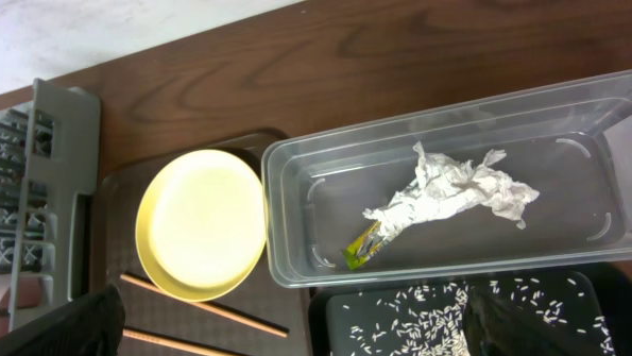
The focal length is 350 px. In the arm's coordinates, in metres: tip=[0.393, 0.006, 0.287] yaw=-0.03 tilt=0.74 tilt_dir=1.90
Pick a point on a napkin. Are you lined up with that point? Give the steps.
Napkin: at (451, 191)
Spot straight below the gripper: (375, 289)
Gap right in the image ≈ 0.076 m
Gap up in the image ≈ 0.087 m
Image right, in the arm's axes = (cos(yaw), sin(yaw)) = (cos(-0.03), sin(-0.03)) = (1.000, -0.030)
Image up, in the arm's axes = (-sin(yaw), cos(yaw)) = (0.030, 1.000)
Move = gap right * image right + gap up * image up = 0.076 * (1.000, -0.030) + 0.087 * (0.030, 1.000) = (0.079, 0.085) m
Goal = tip + move = (0.393, 0.006) + (0.079, 0.085) = (0.472, 0.091) m
Distance to move = sqrt(0.079^2 + 0.085^2) = 0.116 m
Lined up (within 0.02 m)? 0.116 >= 0.02, so no
